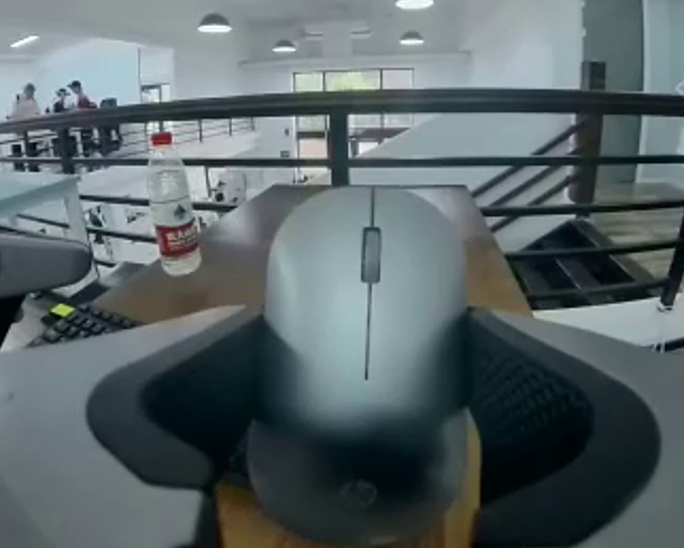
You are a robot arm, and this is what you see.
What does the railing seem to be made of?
The railing seems to be made of dark painted metal.

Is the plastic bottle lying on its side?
No, the bottle is standing upright.

How far would I have to move to get from the mouse seen at 362,326 to the point at 211,113 in a straight line? Round it.
1.1 m

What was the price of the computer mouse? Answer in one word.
Unknown

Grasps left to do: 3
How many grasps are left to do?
3 grasps

